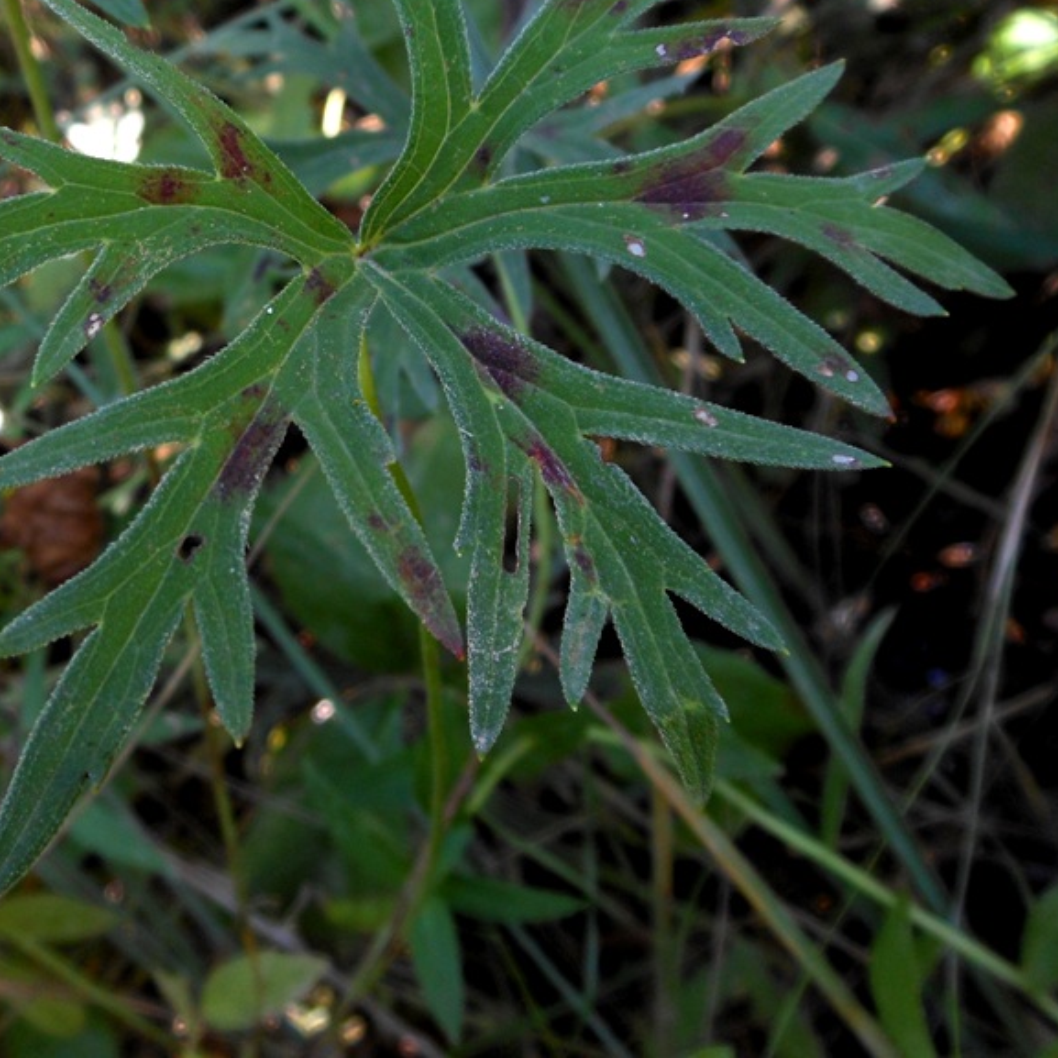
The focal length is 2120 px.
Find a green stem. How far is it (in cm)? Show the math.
Location: (222, 791)
Edge pixels: (189, 604), (252, 952)
Apparent size = sqrt((252 - 189)**2 + (952 - 604)**2) = 354 px
Physical size ~ 3.5 cm
Depth = focal length * physical size / apparent size = 2120 * 3.5 / 354 = 21.0 cm
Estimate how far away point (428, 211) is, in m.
0.167
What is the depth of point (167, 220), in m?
0.163
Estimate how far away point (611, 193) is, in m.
0.166
